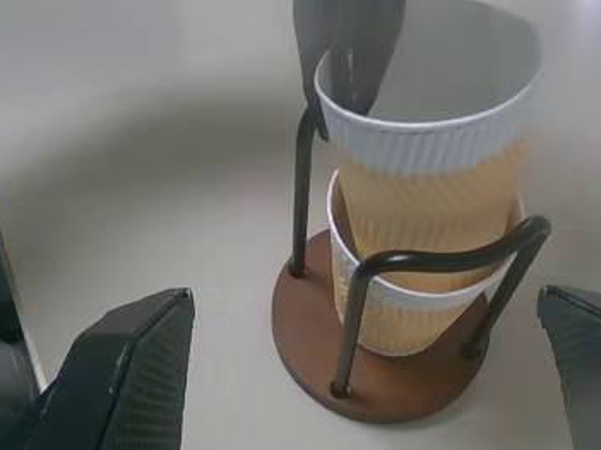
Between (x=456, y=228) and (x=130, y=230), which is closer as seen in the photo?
(x=456, y=228)

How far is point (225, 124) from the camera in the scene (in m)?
0.38

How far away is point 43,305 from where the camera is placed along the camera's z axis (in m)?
0.33

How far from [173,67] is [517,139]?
0.26 m

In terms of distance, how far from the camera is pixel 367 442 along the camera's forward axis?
28.6cm

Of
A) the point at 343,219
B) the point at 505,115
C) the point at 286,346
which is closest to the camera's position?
the point at 505,115

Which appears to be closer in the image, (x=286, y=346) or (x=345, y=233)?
(x=345, y=233)

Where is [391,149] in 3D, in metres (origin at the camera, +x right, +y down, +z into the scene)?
(0.026, -0.021, 0.194)

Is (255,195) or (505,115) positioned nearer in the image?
(505,115)

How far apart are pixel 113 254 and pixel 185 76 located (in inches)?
4.88

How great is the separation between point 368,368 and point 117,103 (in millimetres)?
214

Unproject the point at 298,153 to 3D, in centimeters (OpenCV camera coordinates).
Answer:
(-0.1, -2.6, 24.9)

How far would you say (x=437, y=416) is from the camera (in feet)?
0.96

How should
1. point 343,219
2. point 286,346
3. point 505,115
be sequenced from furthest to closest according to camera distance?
point 286,346 → point 343,219 → point 505,115

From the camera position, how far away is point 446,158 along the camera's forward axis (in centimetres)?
19.3

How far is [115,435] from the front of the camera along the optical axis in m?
0.07

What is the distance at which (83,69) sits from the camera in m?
0.41

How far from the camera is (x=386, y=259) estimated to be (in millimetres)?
209

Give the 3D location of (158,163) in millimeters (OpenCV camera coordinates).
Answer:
(-77, -33, 370)

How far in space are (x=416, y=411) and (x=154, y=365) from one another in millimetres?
227

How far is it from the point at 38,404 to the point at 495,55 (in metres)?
0.18

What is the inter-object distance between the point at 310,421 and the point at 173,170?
6.13 inches

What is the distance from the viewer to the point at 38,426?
0.214 ft
